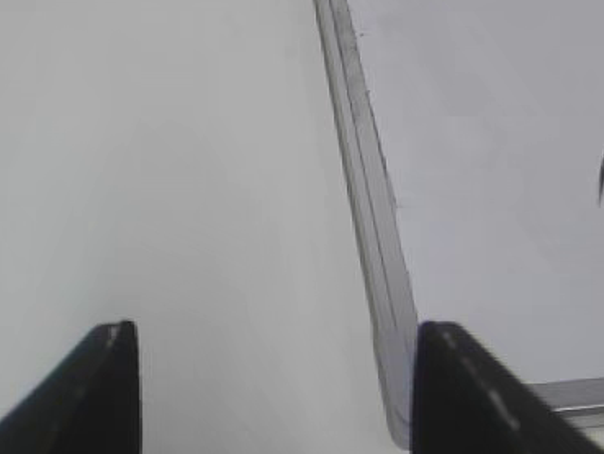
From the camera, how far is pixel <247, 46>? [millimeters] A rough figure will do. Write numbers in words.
Four hundred eighty-one millimetres.
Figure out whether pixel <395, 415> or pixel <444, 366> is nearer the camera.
Pixel <444, 366>.
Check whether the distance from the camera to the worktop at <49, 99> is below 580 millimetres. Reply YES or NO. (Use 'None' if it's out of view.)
YES.
